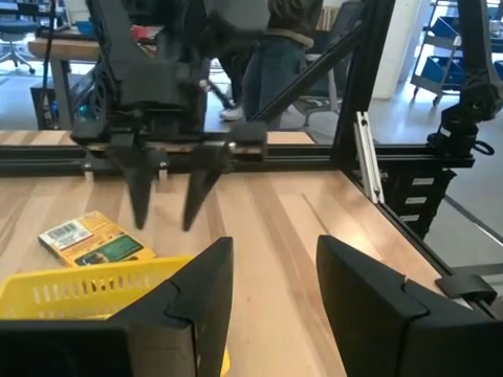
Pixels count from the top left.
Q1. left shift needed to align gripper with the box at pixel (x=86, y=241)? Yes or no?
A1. Yes

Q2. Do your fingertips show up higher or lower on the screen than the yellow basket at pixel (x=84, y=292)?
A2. Higher

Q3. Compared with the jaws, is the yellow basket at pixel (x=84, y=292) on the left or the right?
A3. left

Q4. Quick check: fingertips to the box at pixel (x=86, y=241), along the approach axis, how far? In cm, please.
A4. 23.4

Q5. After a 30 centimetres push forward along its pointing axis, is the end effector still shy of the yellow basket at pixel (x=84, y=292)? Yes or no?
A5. No

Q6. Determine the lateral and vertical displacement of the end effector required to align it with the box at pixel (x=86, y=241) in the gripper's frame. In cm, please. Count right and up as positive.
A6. (-19.0, -12.3)

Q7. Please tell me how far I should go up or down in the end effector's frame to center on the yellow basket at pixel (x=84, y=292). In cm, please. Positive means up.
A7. -11.6

